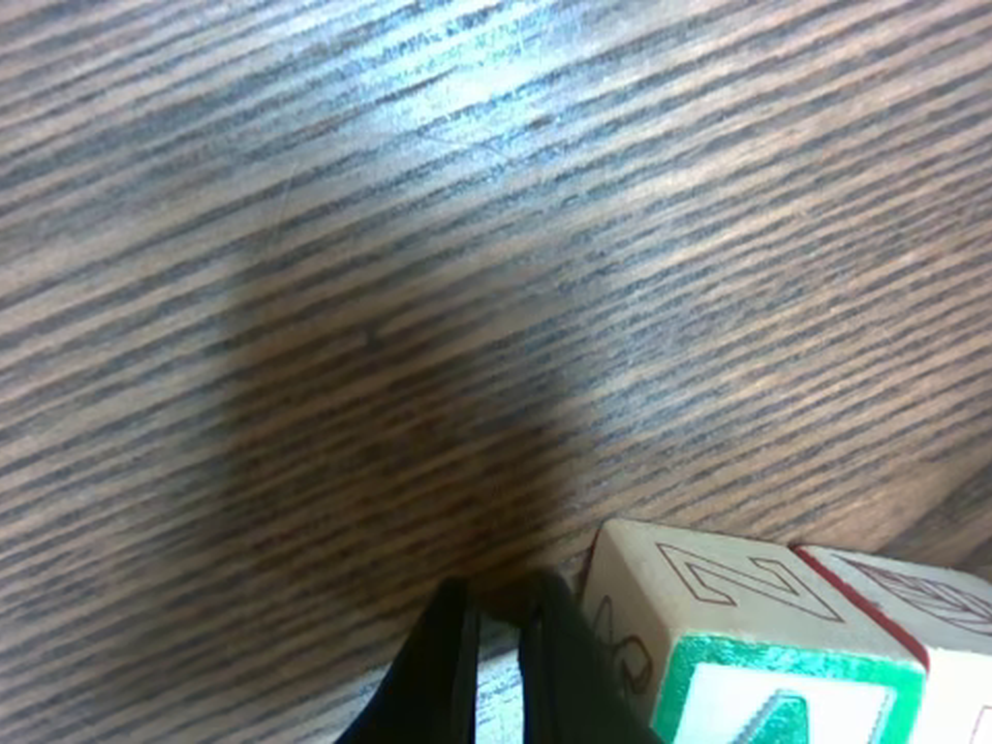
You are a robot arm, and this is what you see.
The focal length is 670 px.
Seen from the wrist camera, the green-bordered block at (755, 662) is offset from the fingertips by 0.03m right.
